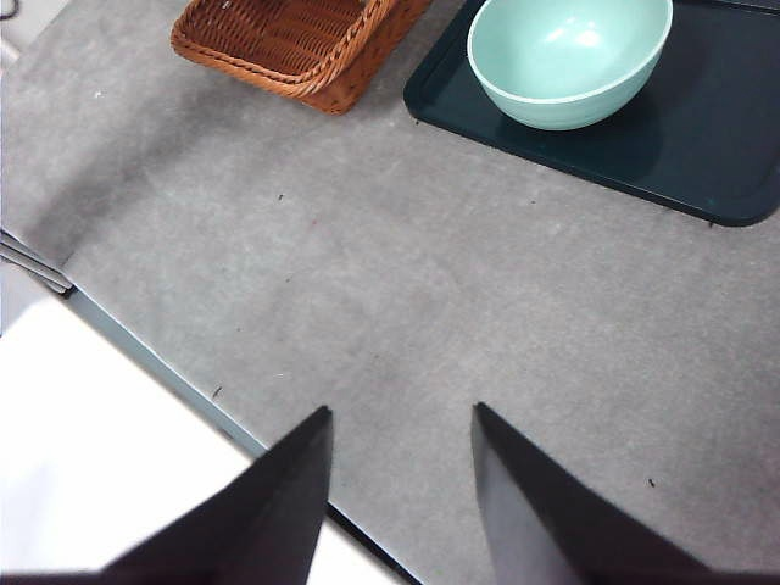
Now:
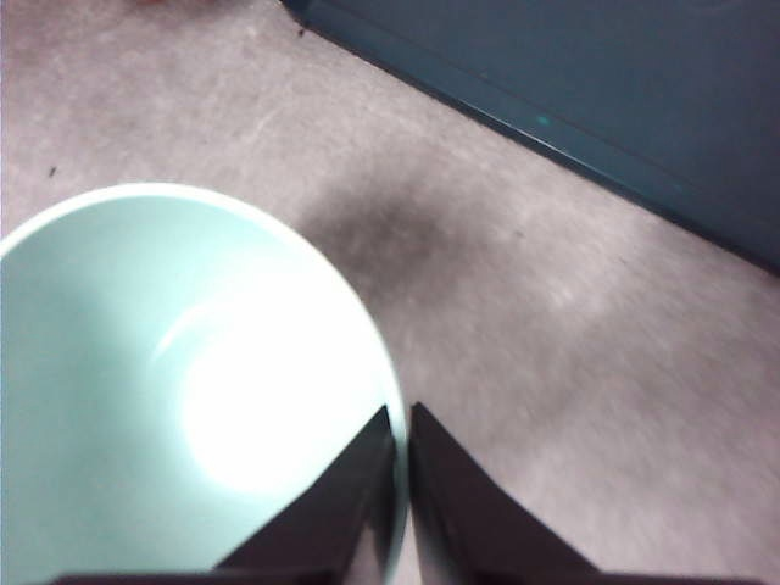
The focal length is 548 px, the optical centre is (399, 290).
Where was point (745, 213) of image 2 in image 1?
[647, 179]
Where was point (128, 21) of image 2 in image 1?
[326, 125]
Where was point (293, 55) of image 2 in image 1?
[413, 133]
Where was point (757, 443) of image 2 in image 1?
[662, 287]
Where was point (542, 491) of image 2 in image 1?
[546, 323]
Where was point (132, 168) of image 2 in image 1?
[325, 191]
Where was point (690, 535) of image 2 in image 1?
[628, 336]
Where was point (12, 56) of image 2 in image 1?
[260, 144]
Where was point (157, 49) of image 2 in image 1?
[341, 136]
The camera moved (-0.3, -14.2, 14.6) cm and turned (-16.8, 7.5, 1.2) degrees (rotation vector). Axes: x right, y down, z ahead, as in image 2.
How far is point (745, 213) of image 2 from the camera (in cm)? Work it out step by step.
Match in image 1: (647, 179)
Lens distortion: small
Corrected for the turn = (647, 179) rotated by (16.8, -7.5, -1.2) degrees = (582, 1)
Parallax in y = 1 - 213 = -212 px
Pixels from centre = 1 - 290 = -289 px
Depth = (focal length * move down - pixels from centre * move ahead) / parallax = (548 * (-14.2) - (-289) * 14.6) / (-212) = (-7781.6 - (-4219.4)) / (-212) = -3562.2 / (-212) = 16.8 cm
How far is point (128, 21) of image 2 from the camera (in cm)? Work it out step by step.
Match in image 1: (326, 125)
Lens distortion: small
Corrected for the turn = (326, 125) rotated by (16.8, -7.5, -1.2) degrees = (228, -80)
Parallax in y = -80 - 21 = -101 px
Pixels from centre = -80 - 290 = -370 px
Depth = (focal length * move down - pixels from centre * move ahead) / parallax = (548 * (-14.2) - (-370) * 14.6) / (-101) = (-7781.6 - (-5402)) / (-101) = -2379.6 / (-101) = 23.6 cm
